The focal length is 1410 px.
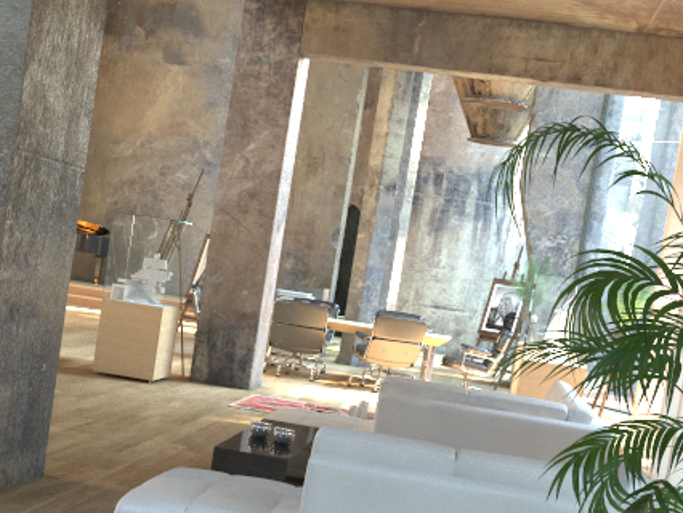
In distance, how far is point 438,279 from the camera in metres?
27.1

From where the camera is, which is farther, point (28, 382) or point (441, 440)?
point (441, 440)

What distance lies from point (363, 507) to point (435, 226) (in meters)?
22.2

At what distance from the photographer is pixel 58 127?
681cm

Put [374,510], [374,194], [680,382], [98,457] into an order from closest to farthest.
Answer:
[374,510], [98,457], [680,382], [374,194]

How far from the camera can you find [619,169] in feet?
145

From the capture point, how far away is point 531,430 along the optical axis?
827cm

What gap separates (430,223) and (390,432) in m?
18.9

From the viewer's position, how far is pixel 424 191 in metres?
27.2

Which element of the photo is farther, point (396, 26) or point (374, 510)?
point (396, 26)

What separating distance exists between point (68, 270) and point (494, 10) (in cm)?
709

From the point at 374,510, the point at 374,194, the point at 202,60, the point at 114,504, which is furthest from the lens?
the point at 202,60

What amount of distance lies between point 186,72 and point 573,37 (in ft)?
49.5

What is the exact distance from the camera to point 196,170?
27772 mm

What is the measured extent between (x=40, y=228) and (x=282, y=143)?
7.26m

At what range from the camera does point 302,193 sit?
20.9 metres

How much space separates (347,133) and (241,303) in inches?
290

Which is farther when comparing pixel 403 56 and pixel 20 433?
pixel 403 56

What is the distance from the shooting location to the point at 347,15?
13.9 meters

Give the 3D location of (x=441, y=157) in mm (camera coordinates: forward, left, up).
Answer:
(27157, -1850, 1827)

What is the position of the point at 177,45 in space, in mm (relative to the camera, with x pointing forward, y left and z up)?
(27734, 3222, 4091)

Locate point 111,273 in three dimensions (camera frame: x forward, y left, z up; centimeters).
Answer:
(3817, 628, -45)

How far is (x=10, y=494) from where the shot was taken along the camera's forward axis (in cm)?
664
